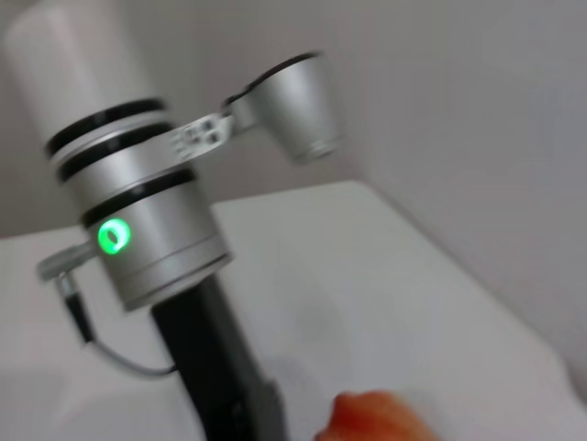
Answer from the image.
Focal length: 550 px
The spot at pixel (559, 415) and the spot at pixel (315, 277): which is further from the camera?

The spot at pixel (315, 277).

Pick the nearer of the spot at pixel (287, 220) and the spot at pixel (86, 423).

The spot at pixel (86, 423).

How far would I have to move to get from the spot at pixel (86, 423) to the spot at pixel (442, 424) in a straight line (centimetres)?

Around 28.1 cm.

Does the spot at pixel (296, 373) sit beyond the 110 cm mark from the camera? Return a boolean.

False

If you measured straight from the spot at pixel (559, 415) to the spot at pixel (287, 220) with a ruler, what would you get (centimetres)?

Around 38.6 cm.

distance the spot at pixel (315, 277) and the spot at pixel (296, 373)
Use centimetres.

Around 14.6 cm.

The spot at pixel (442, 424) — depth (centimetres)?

Around 44.6 cm.

